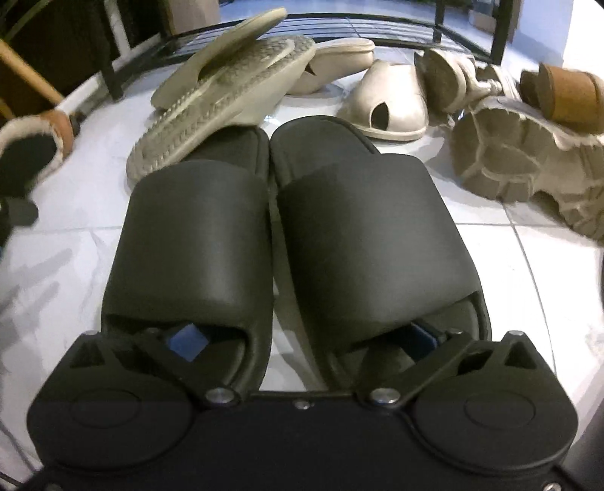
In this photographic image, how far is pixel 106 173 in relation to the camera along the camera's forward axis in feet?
0.979

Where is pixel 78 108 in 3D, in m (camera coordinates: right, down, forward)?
(-0.470, -0.288, 0.395)

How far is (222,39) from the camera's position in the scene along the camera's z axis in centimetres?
23.1

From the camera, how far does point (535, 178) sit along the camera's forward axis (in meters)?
0.189

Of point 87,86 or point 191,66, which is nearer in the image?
point 191,66

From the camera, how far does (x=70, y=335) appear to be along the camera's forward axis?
0.175m

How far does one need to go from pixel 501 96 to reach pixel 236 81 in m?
0.278

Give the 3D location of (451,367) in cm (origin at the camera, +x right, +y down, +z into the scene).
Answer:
(4.2, 3.4, 6.7)

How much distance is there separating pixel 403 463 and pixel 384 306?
0.084 metres

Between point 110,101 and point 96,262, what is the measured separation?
49.4cm

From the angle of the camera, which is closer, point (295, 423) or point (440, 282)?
point (295, 423)

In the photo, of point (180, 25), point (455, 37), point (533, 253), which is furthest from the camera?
point (180, 25)

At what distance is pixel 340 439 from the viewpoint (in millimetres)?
43

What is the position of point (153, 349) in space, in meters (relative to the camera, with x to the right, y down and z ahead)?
(-0.045, 0.031, 0.072)

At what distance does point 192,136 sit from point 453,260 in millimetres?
235

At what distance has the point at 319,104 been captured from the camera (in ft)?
1.081

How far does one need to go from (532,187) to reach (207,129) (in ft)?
1.026

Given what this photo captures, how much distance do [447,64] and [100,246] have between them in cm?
40.8

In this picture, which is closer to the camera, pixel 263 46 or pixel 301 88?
pixel 263 46

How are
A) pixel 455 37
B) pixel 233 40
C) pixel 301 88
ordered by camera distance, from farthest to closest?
pixel 455 37 > pixel 301 88 > pixel 233 40

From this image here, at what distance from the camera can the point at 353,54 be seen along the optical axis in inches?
10.17

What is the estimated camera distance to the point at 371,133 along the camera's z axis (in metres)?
0.263

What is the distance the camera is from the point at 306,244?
156mm
